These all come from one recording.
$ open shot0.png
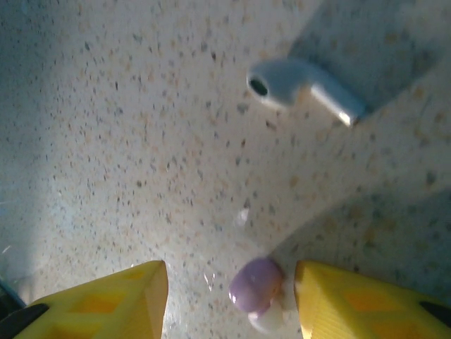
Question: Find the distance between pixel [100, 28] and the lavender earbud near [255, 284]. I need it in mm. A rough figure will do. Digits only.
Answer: 132

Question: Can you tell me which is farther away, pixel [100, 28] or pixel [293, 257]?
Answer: pixel [100, 28]

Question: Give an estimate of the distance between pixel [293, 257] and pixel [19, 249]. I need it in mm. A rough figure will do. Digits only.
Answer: 307

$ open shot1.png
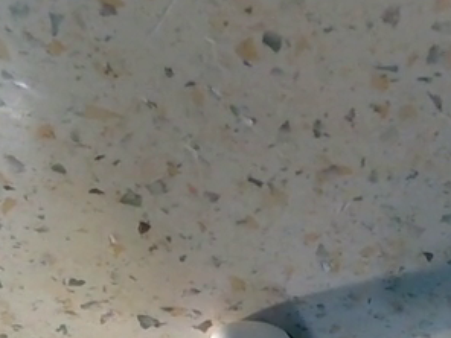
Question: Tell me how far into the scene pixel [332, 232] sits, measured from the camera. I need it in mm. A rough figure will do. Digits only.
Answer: 95

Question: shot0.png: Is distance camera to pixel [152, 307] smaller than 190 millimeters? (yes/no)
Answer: Yes.

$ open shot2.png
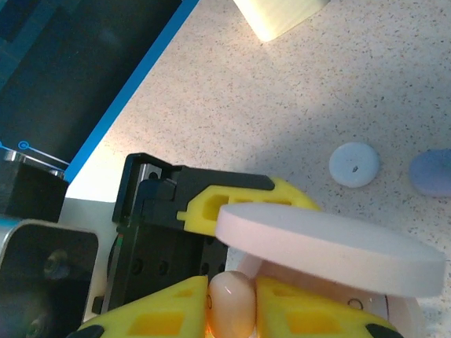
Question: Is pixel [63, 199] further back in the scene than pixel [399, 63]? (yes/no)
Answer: No.

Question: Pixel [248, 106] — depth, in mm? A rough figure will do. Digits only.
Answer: 444

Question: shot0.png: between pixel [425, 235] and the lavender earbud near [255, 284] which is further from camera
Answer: lavender earbud near [255, 284]

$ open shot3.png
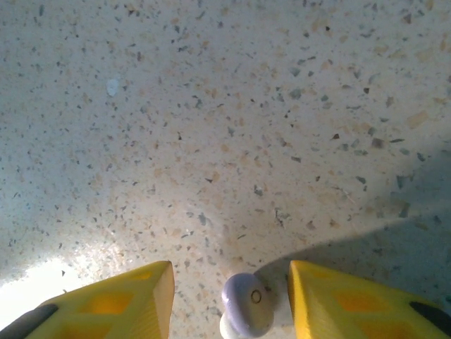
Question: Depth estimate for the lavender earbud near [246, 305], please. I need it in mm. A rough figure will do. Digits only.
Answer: 92

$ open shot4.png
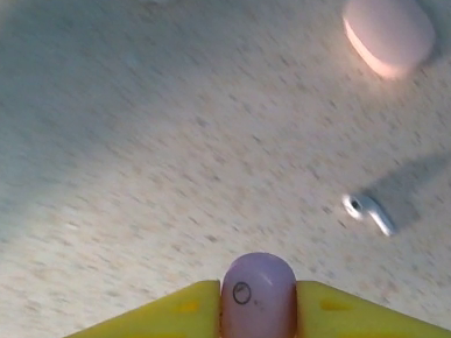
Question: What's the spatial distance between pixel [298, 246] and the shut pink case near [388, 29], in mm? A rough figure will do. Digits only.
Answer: 136

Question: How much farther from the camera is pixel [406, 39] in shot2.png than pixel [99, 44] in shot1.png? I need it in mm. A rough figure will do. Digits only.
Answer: 279

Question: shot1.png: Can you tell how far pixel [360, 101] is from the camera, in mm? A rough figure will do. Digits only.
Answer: 83

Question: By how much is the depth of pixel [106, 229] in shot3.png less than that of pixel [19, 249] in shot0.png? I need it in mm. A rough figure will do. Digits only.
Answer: 147

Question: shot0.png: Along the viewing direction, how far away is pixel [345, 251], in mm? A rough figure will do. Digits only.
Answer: 83

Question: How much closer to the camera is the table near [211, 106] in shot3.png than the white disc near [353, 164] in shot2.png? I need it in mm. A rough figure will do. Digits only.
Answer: 210

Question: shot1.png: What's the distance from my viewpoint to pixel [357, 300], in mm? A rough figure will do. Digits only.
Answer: 103

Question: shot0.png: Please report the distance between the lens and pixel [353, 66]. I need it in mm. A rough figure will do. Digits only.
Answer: 72

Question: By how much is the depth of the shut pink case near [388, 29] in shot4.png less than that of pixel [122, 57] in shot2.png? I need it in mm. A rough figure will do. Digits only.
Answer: 388

